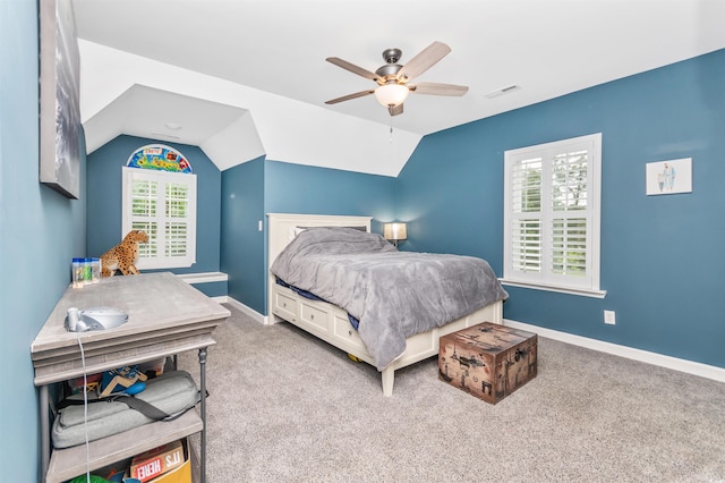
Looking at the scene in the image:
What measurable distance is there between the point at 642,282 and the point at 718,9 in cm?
204

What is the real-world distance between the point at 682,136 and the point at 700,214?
660 millimetres

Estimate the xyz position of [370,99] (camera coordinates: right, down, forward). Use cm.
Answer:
(9, -155, 363)

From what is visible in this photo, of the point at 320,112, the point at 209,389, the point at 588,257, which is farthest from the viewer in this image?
the point at 320,112

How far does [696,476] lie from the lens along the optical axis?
156 centimetres

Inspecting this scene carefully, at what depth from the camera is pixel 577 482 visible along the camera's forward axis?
152 cm

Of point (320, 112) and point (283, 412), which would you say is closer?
point (283, 412)

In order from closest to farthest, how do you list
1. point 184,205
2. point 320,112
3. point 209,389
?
1. point 209,389
2. point 320,112
3. point 184,205

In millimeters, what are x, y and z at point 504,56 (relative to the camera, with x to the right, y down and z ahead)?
(1154, -1504, 2699)

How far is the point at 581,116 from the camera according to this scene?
10.9ft

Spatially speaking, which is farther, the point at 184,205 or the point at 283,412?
the point at 184,205

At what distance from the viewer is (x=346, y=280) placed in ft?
8.77

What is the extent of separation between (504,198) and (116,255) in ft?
13.4

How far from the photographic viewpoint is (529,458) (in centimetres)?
168

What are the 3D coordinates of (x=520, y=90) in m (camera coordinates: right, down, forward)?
(1.58, -1.51, 3.31)

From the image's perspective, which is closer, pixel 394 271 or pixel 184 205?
pixel 394 271

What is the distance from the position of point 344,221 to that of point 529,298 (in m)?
2.48

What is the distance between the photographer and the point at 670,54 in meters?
2.66

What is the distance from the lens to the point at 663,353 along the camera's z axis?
2.84m

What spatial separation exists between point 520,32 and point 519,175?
67.0 inches

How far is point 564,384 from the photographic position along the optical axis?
246 centimetres

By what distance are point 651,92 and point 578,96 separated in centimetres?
58

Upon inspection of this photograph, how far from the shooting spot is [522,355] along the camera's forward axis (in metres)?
2.42
